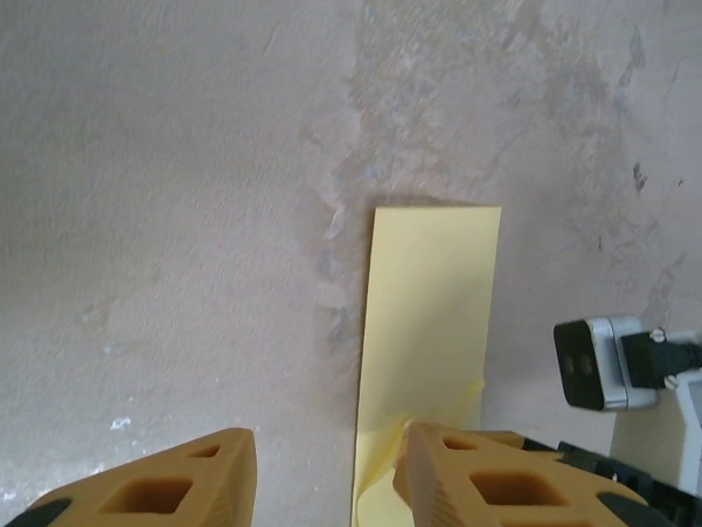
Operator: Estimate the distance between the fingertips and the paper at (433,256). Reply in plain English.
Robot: Measured from the fingertips, the paper at (433,256) is 13.9cm away.
